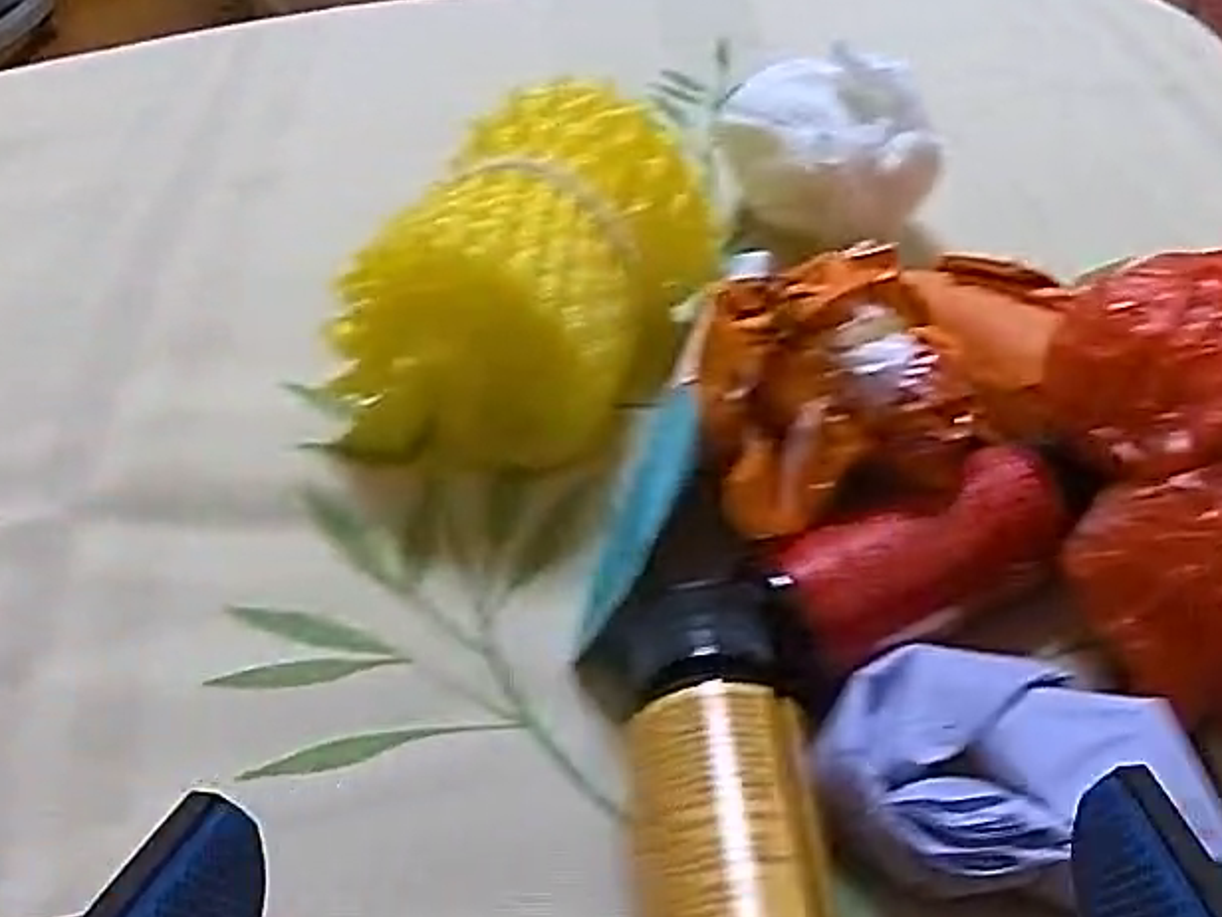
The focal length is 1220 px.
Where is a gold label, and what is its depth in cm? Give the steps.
Location: (729, 834)
Opposite edges: (638, 876), (827, 852)
Size in the image = √((827 - 638)² + (876 - 852)²) = 191 px
True size ≈ 2.3 cm
Depth = focal length · true size / size in the image = 1220 · 2.3 / 191 = 14.7 cm
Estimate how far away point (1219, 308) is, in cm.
16.7
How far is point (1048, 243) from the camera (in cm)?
27.2
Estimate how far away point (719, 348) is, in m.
0.19
